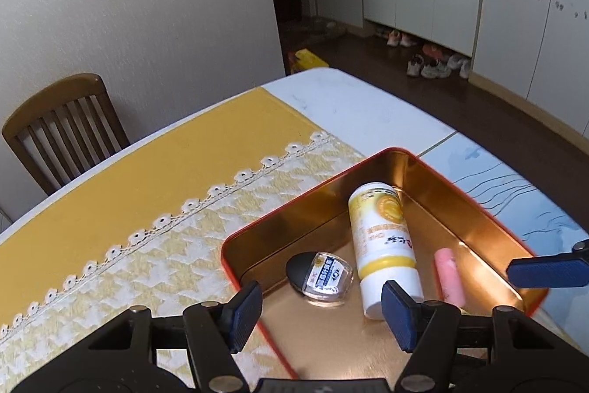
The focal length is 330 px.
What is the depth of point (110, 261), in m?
0.30
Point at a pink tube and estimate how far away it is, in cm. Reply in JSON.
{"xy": [446, 268], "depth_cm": 24.3}
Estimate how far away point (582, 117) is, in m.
1.28
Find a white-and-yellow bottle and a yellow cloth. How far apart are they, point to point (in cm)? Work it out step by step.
White-and-yellow bottle: at (385, 256), depth ≈ 22.4 cm
Yellow cloth: at (120, 201), depth ≈ 35.3 cm
Offset in the image plane ≈ 29.9 cm
Depth offset = 35.3 - 22.4 = 12.9 cm
Straight-line distance = sqrt(offset in the image plane^2 + depth offset^2) = sqrt(29.9^2 + 12.9^2) = 32.6 cm
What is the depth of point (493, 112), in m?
1.62
